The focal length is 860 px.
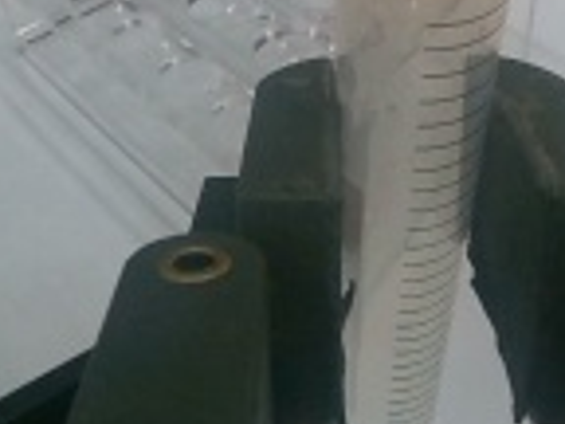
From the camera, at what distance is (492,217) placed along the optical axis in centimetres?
8.8

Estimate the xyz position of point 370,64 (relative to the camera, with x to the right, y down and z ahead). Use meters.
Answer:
(0.008, -0.013, 0.073)

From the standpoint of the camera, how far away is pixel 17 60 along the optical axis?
0.966ft

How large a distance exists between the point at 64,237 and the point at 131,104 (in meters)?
0.049

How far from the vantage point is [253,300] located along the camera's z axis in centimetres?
6.7

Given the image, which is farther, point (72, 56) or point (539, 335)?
point (72, 56)

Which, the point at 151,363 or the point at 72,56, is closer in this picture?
the point at 151,363

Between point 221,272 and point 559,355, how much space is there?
0.033 m

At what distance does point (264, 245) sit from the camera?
0.248 feet

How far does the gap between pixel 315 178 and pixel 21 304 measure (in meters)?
0.173

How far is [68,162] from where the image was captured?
262 millimetres

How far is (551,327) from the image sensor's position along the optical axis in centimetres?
7.8

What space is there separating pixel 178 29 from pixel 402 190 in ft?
0.384

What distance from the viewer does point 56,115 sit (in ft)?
0.905

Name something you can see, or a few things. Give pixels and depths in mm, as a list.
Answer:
- orange-capped graduated centrifuge tube (417, 64): 71 mm

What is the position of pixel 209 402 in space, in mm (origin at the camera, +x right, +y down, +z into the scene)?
(-5, 12, 58)

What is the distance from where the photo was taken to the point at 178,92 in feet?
0.756
